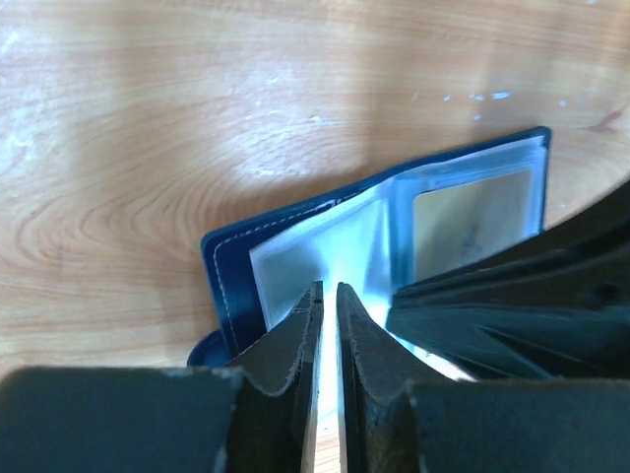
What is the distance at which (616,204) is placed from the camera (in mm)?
120

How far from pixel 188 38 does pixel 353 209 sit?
7.6 cm

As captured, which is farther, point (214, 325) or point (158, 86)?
point (214, 325)

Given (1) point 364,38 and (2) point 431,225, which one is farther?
(2) point 431,225

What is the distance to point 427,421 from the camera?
31 millimetres

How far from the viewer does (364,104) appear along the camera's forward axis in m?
0.147

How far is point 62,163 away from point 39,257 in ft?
0.096

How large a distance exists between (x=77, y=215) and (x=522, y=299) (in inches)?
5.22

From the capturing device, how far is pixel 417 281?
176mm

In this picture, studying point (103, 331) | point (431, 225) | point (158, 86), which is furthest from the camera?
point (431, 225)

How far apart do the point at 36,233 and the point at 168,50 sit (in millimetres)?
63

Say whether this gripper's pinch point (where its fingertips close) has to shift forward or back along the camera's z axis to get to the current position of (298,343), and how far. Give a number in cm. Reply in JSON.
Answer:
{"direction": "back", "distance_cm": 5.8}

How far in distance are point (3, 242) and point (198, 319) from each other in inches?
2.47

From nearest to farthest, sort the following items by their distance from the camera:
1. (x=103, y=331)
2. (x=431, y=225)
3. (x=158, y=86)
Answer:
(x=158, y=86)
(x=103, y=331)
(x=431, y=225)

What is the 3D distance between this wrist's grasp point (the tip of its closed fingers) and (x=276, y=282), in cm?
1.9

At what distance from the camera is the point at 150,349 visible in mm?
151

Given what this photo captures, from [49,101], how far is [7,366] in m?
0.083

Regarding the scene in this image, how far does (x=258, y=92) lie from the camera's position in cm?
13.2

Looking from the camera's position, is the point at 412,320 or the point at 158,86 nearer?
the point at 158,86

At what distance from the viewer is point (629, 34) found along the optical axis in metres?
0.184

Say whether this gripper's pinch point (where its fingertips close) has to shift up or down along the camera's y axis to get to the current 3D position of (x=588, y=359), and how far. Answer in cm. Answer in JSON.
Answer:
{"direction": "down", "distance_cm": 1.8}

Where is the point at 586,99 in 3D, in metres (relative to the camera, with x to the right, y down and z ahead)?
(0.124, -0.063, 0.188)

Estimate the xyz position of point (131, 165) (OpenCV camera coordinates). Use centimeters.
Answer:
(-5.3, -2.1, 12.6)

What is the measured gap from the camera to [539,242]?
13.5 cm

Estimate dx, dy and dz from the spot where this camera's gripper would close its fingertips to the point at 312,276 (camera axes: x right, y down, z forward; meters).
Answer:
(-0.006, -0.004, 0.007)

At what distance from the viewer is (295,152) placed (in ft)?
0.474

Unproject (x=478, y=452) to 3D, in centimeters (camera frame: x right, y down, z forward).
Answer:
(1.1, 1.5, 2.9)
